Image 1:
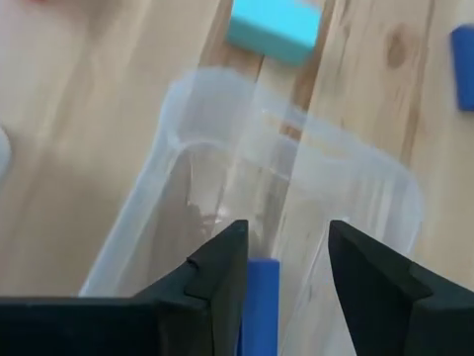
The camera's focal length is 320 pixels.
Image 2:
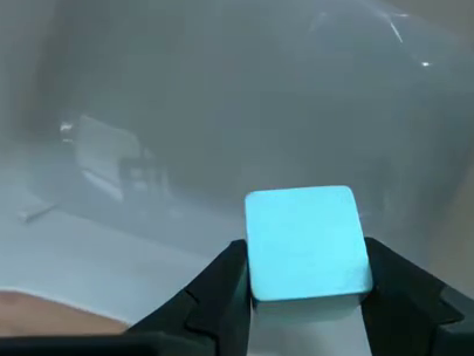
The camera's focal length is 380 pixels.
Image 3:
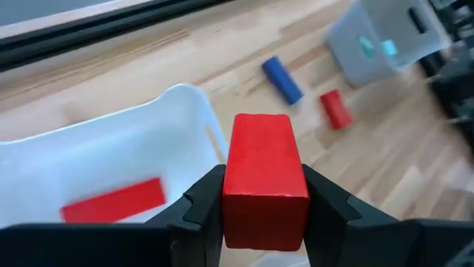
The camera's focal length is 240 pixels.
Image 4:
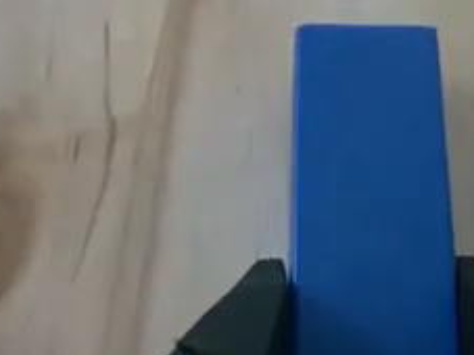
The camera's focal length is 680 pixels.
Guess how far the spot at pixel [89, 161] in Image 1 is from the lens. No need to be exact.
~21 cm
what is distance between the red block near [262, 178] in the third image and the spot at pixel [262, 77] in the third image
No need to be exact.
~29 cm
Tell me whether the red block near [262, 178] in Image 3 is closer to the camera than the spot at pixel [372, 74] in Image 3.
yes
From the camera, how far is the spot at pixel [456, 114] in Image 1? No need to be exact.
~27 cm
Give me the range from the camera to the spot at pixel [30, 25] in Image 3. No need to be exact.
~25 cm
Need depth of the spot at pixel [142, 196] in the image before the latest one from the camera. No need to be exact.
~25 cm
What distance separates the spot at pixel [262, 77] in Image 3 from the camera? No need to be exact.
~36 cm
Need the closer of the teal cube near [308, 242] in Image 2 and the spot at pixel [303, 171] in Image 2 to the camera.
the teal cube near [308, 242] in Image 2
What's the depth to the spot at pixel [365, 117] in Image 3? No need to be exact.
~43 cm
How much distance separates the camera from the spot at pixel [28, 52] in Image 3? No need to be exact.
~24 cm
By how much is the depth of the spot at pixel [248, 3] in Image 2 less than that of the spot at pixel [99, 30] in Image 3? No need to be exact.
12 cm
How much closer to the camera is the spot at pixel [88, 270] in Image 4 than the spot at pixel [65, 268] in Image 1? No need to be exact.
8 cm
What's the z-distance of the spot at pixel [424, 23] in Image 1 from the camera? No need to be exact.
~28 cm
